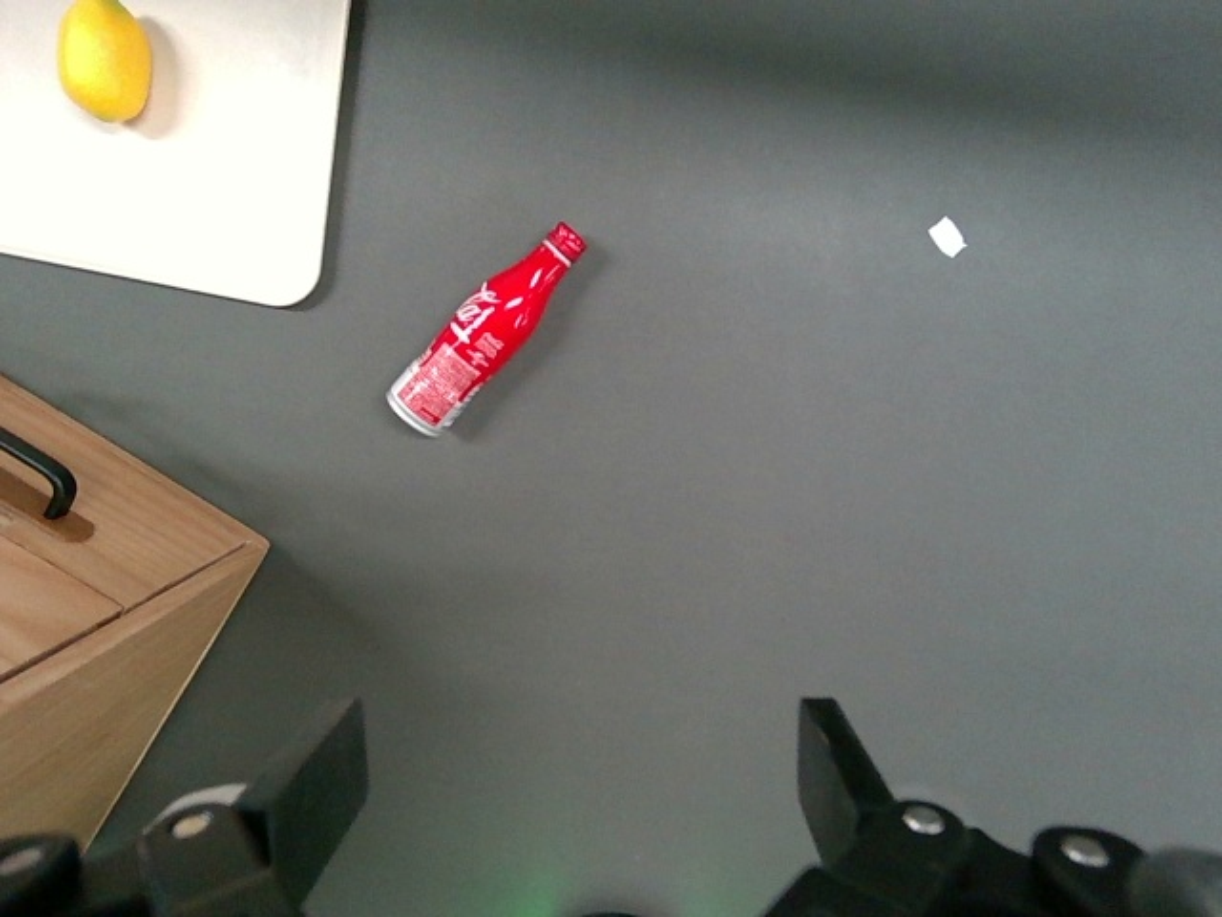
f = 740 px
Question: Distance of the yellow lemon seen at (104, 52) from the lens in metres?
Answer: 0.500 metres.

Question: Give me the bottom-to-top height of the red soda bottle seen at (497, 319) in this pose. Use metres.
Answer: 0.053 metres.

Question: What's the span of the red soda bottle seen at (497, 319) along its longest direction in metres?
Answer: 0.188 metres.

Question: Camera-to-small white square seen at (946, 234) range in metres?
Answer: 0.570 metres.

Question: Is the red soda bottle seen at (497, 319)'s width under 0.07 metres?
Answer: Yes.

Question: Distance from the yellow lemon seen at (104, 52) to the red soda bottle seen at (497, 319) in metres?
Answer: 0.320 metres.

